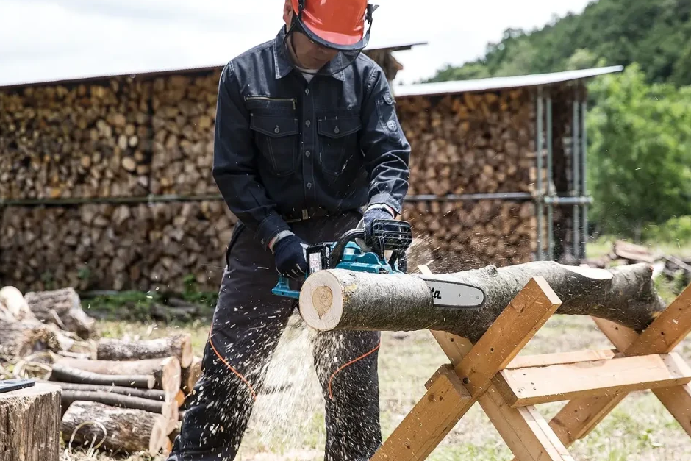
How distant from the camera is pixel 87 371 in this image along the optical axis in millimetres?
3721

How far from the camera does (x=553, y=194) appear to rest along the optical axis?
28.7 feet

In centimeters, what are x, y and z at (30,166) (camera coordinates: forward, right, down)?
(880, -384, -78)

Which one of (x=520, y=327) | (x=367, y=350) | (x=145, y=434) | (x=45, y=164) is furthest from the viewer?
(x=45, y=164)

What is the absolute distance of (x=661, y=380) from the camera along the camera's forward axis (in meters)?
2.28

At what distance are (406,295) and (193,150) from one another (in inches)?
257

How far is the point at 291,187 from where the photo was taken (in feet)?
8.54

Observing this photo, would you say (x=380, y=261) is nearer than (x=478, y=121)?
Yes

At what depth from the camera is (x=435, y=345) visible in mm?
5979

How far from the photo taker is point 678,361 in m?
2.37

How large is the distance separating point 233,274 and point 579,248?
751cm

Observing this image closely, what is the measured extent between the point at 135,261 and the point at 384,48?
12.2ft

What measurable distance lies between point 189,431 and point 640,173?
20352 millimetres

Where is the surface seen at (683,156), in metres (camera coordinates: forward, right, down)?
(21.44, 10.19, -2.22)

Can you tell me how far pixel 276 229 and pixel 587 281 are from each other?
3.39 feet

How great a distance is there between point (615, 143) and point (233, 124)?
2027 cm

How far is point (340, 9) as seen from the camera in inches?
94.3

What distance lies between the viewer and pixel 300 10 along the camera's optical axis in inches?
93.9

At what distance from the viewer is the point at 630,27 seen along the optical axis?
4100 centimetres

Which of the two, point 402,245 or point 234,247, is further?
point 234,247

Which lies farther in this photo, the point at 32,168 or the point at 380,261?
the point at 32,168

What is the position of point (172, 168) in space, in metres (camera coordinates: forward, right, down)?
(8.05, -1.94, -0.69)

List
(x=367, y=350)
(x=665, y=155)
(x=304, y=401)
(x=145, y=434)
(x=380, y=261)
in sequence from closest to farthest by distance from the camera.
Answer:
(x=380, y=261) → (x=367, y=350) → (x=145, y=434) → (x=304, y=401) → (x=665, y=155)
